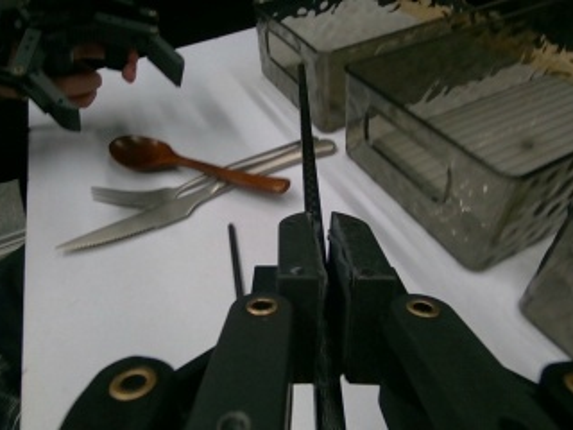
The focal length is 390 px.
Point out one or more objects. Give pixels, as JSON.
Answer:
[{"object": "thin black chopstick", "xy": [307, 135]}]

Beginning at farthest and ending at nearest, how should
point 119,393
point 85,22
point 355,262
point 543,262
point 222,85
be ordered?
1. point 222,85
2. point 85,22
3. point 543,262
4. point 355,262
5. point 119,393

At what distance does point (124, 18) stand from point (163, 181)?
134 mm

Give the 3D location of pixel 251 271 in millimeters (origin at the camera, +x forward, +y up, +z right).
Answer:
(255, -37, -23)

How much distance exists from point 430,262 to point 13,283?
34.4cm

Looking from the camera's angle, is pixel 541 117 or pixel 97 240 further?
pixel 541 117

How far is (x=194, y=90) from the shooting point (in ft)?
1.460

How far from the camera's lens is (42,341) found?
234mm

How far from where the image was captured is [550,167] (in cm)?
18.8

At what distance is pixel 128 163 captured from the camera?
0.335 m

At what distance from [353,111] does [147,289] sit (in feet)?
0.629

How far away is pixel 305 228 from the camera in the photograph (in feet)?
0.308

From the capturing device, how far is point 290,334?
62 mm

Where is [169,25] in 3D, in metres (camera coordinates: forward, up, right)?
(0.620, 0.304, -0.189)

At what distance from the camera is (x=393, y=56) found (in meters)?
0.293

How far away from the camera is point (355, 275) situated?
0.073m

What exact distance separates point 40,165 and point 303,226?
0.366 meters

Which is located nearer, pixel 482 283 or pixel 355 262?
pixel 355 262
